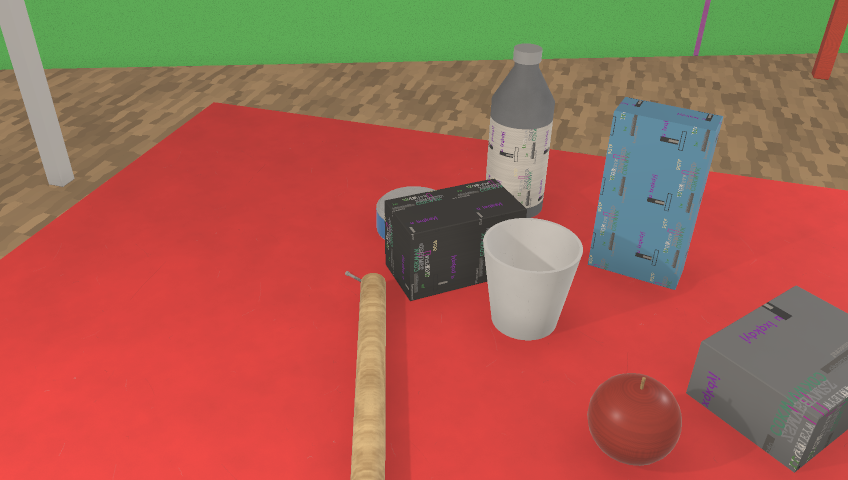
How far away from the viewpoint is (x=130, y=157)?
2815 mm

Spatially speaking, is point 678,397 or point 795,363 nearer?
point 795,363

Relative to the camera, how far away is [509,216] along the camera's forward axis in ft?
2.34

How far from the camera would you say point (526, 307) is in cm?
64.5

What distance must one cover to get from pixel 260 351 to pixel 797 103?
3375mm

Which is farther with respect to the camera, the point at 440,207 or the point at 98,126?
the point at 98,126

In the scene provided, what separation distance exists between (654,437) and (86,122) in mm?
3072

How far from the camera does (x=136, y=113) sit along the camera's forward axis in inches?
124.30

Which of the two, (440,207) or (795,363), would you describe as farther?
(440,207)

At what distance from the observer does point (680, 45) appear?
384.7cm

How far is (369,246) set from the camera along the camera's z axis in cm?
79.9

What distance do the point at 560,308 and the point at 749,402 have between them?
17.4cm

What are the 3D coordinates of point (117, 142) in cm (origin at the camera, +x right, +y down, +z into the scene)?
(-122.8, -39.1, 292.1)

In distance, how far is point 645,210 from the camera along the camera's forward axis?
0.71 metres

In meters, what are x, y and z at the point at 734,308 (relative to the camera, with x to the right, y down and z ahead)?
(0.306, 0.068, 0.719)

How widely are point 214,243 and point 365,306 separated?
223 millimetres

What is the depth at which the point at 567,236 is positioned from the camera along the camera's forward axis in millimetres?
672
